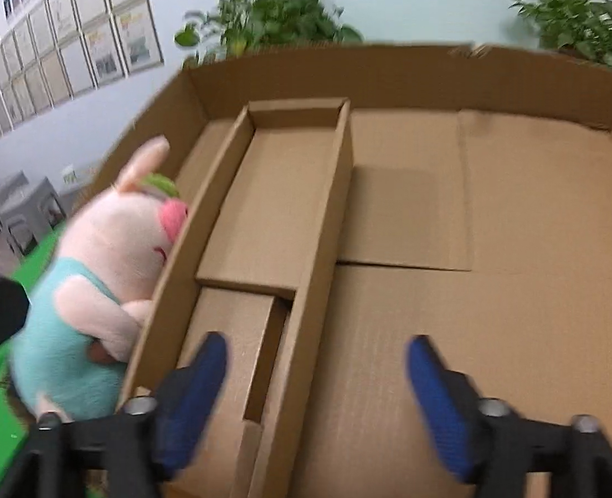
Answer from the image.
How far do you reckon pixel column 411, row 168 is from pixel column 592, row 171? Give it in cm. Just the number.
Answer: 16.4
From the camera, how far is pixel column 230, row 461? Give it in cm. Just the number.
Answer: 14.4
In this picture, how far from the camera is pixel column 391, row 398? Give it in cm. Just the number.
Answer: 17.0
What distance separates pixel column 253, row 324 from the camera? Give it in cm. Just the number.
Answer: 18.0
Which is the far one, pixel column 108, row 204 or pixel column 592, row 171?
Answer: pixel column 592, row 171
